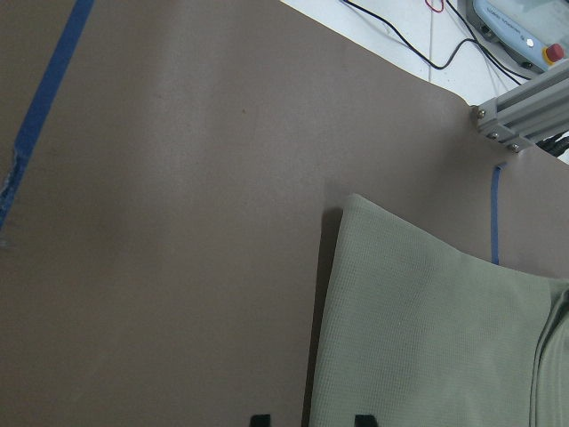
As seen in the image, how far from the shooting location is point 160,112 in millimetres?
276

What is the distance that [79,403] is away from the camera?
0.711ft

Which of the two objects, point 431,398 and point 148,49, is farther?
point 431,398

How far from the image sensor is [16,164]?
22.9cm

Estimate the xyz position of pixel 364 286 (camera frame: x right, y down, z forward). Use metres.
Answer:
(0.061, 0.054, 0.317)

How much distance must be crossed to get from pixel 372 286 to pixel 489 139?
23.1 cm

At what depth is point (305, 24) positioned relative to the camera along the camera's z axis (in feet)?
1.173

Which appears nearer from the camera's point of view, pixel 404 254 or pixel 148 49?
pixel 148 49

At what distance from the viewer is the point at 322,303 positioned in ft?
0.985

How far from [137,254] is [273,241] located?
92mm

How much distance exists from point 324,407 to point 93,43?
284mm

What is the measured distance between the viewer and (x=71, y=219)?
236mm

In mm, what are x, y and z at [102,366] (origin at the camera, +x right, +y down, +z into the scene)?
(-100, 82, 226)

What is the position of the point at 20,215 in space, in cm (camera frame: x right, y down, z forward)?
(-14.4, 0.0, 22.4)

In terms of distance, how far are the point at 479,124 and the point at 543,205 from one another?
4.95 inches

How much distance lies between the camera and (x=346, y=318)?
304mm

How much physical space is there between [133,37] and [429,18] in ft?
1.669

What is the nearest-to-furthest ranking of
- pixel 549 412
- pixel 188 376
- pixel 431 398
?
1. pixel 188 376
2. pixel 431 398
3. pixel 549 412

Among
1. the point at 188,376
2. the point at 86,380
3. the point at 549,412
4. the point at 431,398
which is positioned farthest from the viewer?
the point at 549,412

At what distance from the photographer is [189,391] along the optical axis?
0.799ft

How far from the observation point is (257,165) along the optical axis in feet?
0.990

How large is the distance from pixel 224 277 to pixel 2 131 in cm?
15.2

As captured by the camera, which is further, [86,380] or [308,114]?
[308,114]
